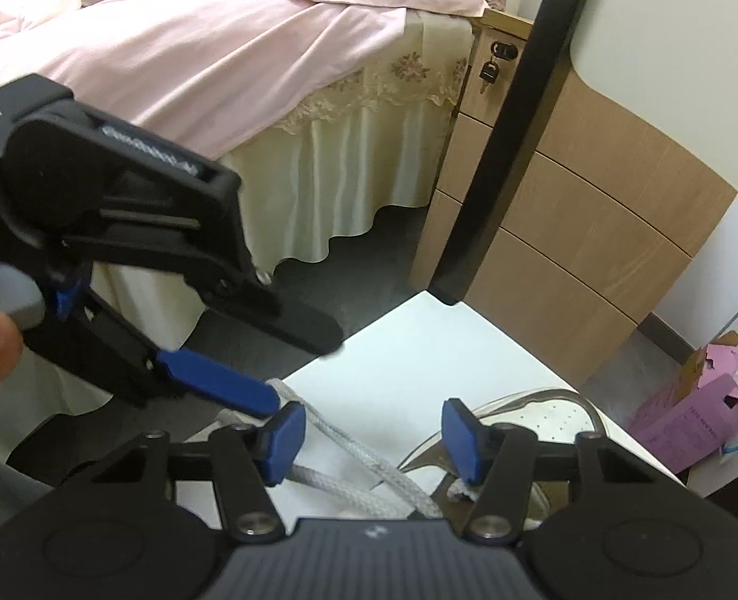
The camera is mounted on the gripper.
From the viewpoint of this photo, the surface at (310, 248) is 63.5 cm away.
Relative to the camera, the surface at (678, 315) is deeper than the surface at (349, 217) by 13.8 cm.
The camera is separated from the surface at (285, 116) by 44.5 cm.
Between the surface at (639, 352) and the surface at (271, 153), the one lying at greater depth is the surface at (639, 352).
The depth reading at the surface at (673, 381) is 62.8 cm.
